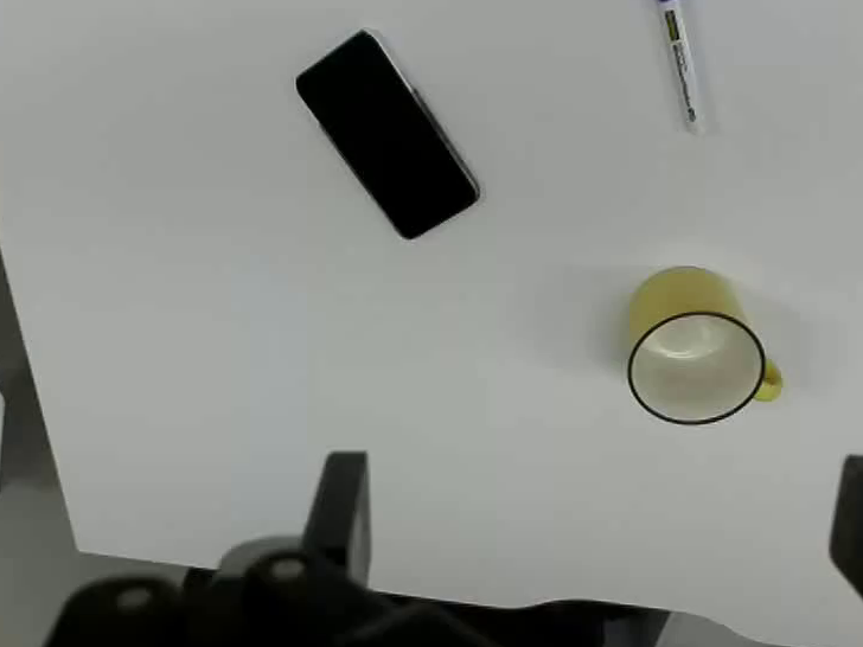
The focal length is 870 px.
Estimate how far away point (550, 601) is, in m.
0.898
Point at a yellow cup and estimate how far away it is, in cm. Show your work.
Location: (701, 370)
Edges: (647, 279), (726, 416)
Span in pixels = sqrt((726 - 647)^2 + (416 - 279)^2) = 158 px
Actual span: about 12.1 cm
Distance from the camera = focal length * actual span / span in pixels = 870 * 12.1 / 158 = 66.6 cm
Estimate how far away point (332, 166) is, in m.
0.664
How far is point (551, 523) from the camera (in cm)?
83.9
